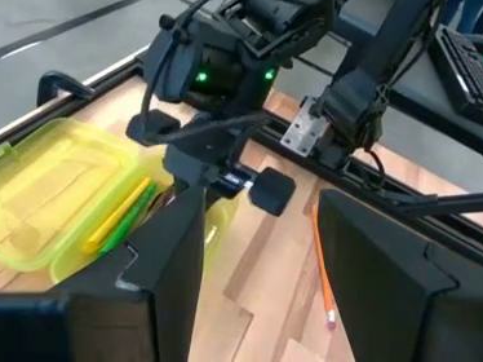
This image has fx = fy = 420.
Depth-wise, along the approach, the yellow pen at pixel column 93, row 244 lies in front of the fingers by 294 mm.
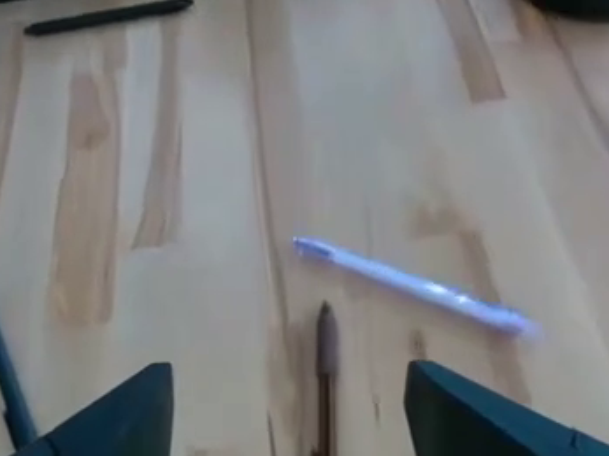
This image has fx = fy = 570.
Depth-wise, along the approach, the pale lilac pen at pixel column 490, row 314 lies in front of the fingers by 182 mm.
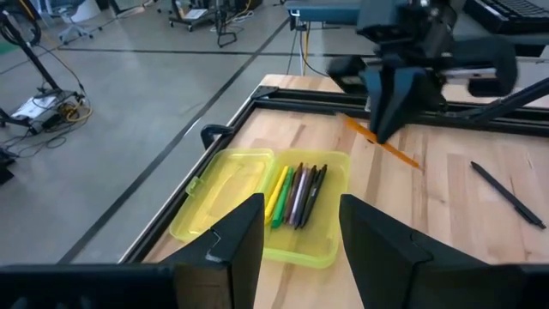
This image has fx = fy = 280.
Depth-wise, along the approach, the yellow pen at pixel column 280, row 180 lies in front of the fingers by 379 mm.
